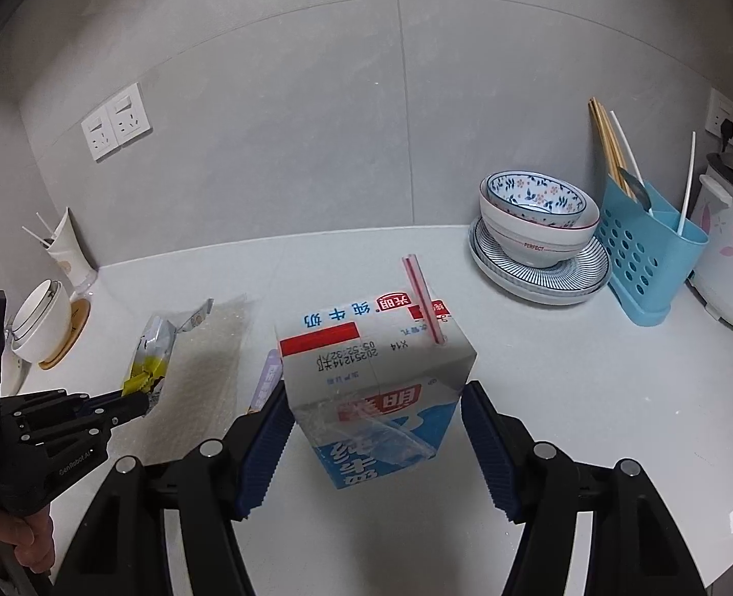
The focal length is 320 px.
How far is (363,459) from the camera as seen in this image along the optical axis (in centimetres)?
13.4

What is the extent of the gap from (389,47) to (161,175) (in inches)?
15.44

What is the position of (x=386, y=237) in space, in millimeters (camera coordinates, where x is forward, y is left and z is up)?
(451, -28, 87)

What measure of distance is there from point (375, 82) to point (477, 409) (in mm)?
369

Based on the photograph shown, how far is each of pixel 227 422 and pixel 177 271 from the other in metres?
0.328

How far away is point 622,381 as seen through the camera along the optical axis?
23.5 cm

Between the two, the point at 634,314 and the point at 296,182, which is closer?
the point at 634,314

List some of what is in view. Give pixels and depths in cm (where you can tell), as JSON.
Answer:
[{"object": "milk carton", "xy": [374, 380], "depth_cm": 9.4}, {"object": "blue utensil holder", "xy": [645, 252], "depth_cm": 24.7}, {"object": "pink straw", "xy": [423, 298]}]

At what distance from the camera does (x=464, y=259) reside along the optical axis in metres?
0.396

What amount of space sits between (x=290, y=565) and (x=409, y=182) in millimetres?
450

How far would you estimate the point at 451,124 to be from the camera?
1.125 feet

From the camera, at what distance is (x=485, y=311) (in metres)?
0.330

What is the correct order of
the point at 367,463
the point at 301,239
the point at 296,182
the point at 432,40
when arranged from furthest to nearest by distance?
the point at 301,239
the point at 296,182
the point at 432,40
the point at 367,463

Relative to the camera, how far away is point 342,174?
409 millimetres

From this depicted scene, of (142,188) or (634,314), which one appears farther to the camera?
(142,188)

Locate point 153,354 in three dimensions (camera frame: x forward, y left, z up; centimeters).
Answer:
(19.6, 16.2, -4.1)

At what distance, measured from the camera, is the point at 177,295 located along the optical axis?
428mm

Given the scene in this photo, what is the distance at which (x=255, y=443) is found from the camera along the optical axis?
0.077m
